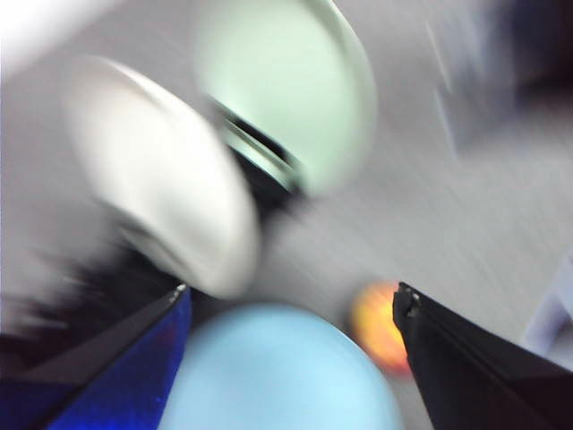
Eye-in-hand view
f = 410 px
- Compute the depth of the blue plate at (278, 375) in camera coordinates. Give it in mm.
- 381mm
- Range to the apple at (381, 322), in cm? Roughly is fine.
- 35cm
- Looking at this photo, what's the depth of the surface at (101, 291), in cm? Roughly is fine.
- 42cm
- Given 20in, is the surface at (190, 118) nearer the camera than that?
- Yes
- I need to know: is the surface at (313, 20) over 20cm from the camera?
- Yes
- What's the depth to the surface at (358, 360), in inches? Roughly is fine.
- 15in
